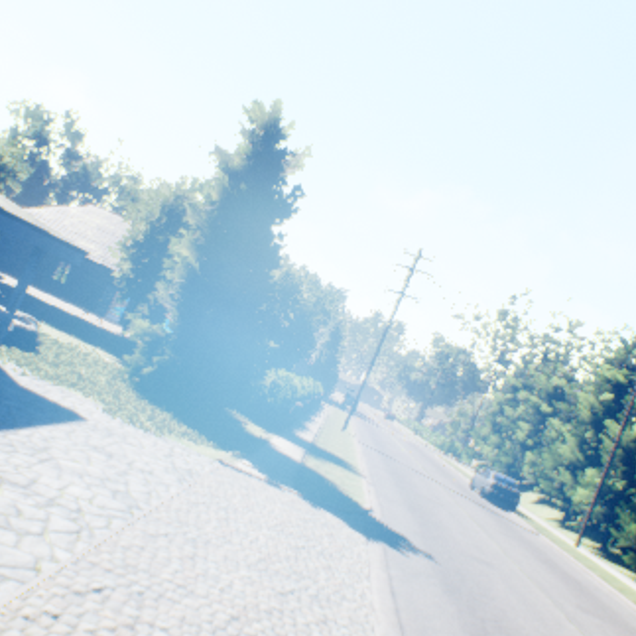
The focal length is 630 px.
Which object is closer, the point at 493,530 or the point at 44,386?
the point at 44,386

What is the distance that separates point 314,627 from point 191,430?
8.99m

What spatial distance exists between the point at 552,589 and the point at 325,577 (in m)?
10.3

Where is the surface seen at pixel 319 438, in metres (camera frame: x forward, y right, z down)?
(27.35, 0.01, 5.15)

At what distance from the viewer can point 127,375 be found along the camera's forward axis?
64.8 feet

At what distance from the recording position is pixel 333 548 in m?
10.6

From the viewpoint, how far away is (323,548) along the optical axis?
1029cm

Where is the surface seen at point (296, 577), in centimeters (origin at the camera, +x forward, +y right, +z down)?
(817, -30, 332)

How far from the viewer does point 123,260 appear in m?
25.8

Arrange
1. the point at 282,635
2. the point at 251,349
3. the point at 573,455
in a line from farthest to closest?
1. the point at 573,455
2. the point at 251,349
3. the point at 282,635

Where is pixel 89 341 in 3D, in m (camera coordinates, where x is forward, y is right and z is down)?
(24.88, -9.19, 0.92)

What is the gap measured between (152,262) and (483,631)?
20.3m

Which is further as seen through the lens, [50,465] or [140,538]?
[50,465]

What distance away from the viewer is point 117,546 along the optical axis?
677cm

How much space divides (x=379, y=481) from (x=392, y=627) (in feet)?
48.3

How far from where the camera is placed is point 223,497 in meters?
10.7

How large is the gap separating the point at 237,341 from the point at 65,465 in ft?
35.2

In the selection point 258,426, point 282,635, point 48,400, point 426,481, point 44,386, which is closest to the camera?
point 282,635

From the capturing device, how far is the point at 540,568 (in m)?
19.4

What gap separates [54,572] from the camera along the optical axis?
5.59 meters

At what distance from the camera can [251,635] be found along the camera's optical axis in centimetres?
603

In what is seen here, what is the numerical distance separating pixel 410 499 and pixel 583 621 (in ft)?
25.9

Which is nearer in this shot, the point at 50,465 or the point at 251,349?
the point at 50,465
